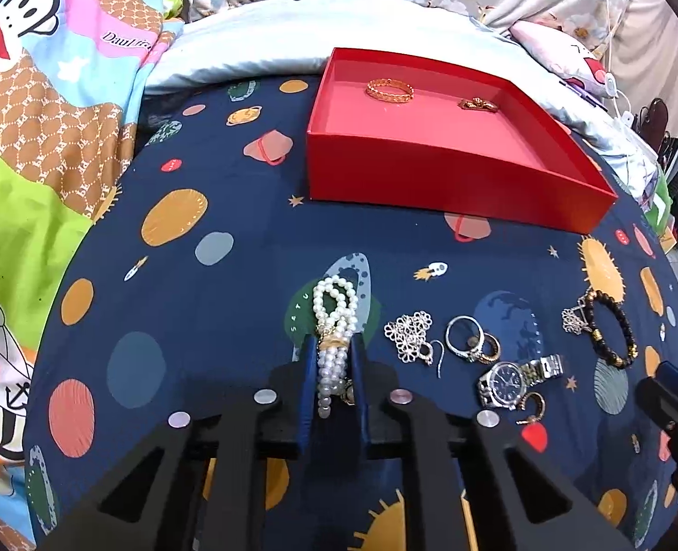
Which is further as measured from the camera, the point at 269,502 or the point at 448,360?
the point at 448,360

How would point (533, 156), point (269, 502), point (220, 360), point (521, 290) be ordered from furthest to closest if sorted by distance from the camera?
point (533, 156) > point (521, 290) > point (220, 360) > point (269, 502)

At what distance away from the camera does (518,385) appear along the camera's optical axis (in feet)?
0.377

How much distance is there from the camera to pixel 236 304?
0.137 metres

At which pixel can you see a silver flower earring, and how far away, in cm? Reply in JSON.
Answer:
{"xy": [409, 336], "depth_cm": 13.2}

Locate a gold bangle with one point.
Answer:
(389, 90)

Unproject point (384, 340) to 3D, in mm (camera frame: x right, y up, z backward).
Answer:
(22, -31, -132)

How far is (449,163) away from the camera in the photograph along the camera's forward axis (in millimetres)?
142

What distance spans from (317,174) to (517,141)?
25.4 centimetres

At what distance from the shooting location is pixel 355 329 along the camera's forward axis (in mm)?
130

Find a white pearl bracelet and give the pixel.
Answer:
[333, 319]

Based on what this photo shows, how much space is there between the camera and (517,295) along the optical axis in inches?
5.82

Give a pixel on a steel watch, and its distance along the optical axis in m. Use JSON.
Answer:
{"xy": [513, 380], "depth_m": 0.117}

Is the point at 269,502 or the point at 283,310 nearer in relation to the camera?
the point at 269,502

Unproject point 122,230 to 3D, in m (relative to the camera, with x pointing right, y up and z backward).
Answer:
(-0.157, 0.032, -0.162)

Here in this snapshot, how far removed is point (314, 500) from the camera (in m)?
0.091

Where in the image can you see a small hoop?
[534,405]

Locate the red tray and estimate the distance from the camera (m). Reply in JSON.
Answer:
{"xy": [448, 190], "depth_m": 0.159}

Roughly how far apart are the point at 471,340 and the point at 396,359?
0.042 metres

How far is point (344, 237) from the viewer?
163mm

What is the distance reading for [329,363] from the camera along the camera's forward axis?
0.376 feet

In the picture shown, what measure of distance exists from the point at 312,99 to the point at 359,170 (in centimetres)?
17.9

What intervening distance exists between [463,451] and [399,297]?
8.9 cm
